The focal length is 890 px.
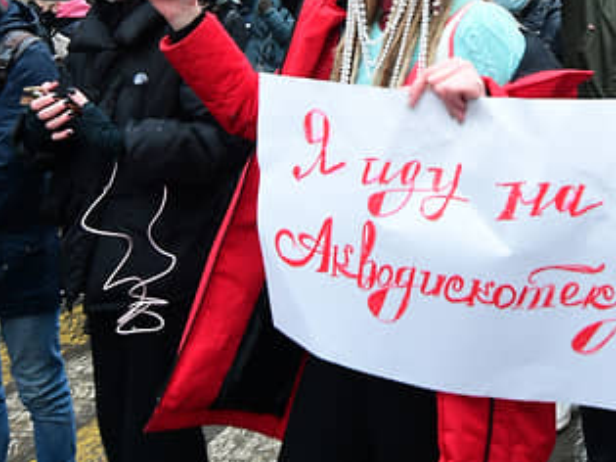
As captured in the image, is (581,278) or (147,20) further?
(147,20)

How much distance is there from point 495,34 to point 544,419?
2.54ft

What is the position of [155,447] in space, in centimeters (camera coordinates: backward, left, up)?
(-241, 38, -54)

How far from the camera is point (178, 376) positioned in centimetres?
207

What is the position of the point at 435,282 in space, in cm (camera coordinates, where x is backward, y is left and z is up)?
(-171, -24, -10)

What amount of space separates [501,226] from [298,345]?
65 cm

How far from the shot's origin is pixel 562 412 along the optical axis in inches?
155

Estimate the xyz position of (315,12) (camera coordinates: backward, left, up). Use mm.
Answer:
(-2061, -19, 516)

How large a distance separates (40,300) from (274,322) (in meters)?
1.13

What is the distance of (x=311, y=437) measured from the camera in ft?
6.19

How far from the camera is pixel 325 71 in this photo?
204 cm

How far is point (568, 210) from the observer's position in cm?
161

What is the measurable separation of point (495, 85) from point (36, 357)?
182 centimetres

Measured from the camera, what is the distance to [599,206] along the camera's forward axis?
1594mm

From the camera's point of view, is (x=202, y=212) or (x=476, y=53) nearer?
(x=476, y=53)

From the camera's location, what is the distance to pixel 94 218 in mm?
2412

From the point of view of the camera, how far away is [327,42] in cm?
204

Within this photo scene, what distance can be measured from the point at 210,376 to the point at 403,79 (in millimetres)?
795

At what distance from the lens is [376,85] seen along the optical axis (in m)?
1.91

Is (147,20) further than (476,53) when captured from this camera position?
Yes

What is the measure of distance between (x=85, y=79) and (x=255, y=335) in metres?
0.93
